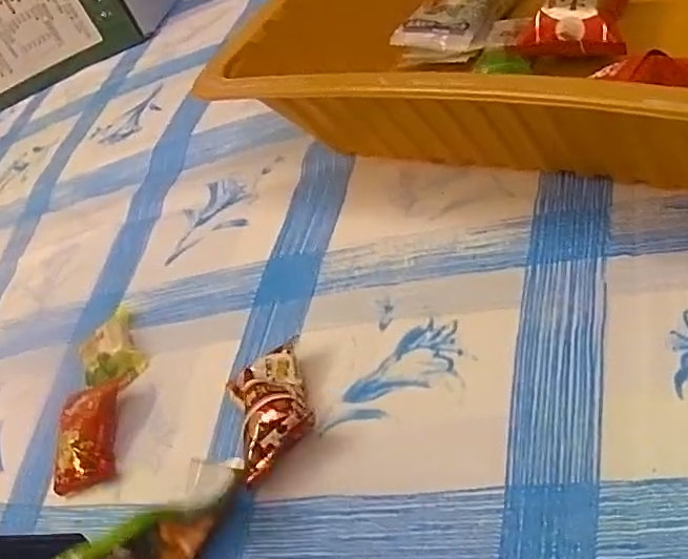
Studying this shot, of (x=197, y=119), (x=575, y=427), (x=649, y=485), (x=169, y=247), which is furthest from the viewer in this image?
(x=197, y=119)

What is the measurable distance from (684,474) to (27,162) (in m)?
0.515

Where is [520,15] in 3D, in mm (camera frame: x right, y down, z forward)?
(80, -133, 370)

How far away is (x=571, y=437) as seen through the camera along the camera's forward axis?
218mm

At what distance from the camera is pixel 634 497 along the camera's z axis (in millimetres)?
197

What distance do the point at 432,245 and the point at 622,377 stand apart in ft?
0.328

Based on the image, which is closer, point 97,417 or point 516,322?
point 516,322

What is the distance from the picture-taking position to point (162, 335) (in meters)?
0.343

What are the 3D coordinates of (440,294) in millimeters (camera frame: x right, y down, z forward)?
(34, 5, 280)

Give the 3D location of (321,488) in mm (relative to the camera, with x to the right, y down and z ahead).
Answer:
(-8, 67, 250)

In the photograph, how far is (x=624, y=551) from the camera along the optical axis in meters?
0.189

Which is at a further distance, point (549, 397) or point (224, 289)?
point (224, 289)

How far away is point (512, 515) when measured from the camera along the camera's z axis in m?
0.211

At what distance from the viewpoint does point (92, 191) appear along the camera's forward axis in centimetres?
46.8

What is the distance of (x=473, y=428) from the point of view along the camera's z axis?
0.237 m

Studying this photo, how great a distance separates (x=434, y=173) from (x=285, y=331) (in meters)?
0.090

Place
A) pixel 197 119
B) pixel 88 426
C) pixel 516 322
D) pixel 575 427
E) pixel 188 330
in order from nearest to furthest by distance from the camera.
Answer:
pixel 575 427 < pixel 516 322 < pixel 88 426 < pixel 188 330 < pixel 197 119

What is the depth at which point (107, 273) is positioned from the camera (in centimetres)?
40.0

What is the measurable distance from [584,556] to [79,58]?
59.2 cm

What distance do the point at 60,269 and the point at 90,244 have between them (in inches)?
0.90

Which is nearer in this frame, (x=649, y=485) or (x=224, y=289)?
(x=649, y=485)

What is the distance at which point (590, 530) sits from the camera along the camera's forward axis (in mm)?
197

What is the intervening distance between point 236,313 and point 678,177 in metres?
0.181
